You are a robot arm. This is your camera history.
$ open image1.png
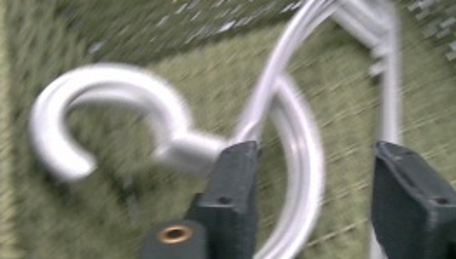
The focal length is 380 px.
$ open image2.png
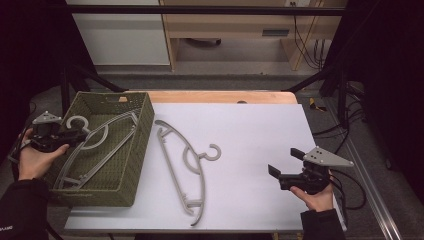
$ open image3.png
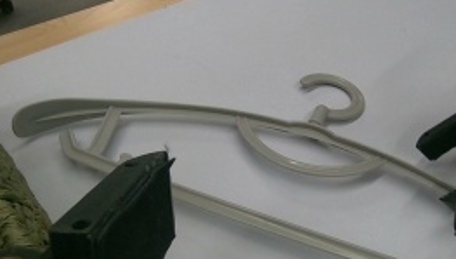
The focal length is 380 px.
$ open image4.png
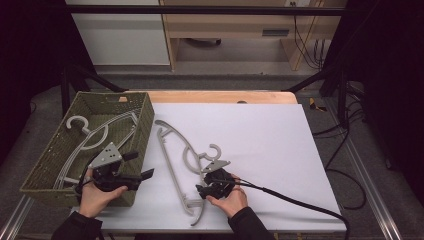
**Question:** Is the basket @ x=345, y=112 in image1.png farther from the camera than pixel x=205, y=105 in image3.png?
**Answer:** nope

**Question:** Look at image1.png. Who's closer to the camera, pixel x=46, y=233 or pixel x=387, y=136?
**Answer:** pixel x=46, y=233

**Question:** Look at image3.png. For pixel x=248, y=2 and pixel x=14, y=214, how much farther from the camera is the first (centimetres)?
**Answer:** around 35.7 cm

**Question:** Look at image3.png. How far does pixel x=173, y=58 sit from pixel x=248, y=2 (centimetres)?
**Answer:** around 14.5 cm

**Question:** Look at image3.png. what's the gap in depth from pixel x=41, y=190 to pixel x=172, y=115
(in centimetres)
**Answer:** around 4.4 cm

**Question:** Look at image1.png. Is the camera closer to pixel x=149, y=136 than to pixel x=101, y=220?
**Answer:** nope

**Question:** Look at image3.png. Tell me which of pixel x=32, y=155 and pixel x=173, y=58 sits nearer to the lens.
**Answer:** pixel x=32, y=155

